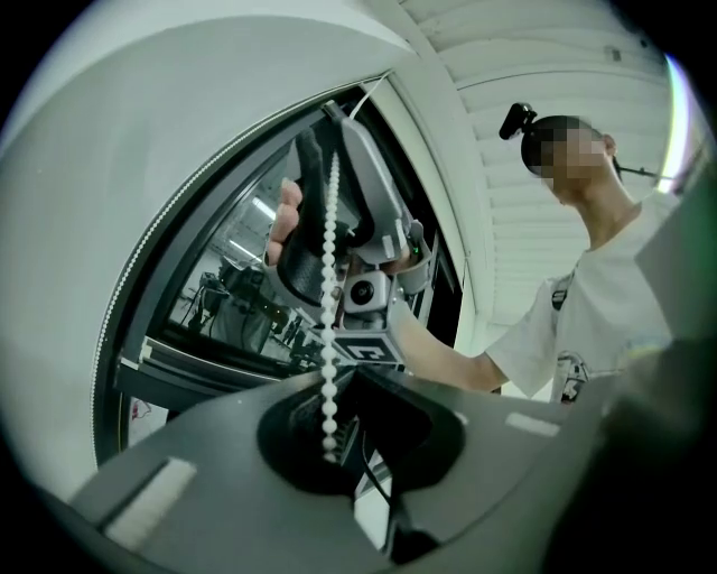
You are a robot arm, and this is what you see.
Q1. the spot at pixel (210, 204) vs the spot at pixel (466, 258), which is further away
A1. the spot at pixel (466, 258)

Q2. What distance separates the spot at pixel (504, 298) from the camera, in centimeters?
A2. approximately 229 cm

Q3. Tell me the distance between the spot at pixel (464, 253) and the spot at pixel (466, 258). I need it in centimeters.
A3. approximately 13 cm

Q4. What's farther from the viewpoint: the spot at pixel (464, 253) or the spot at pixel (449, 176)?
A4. the spot at pixel (464, 253)

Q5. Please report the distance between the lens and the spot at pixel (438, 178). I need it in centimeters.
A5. approximately 101 cm

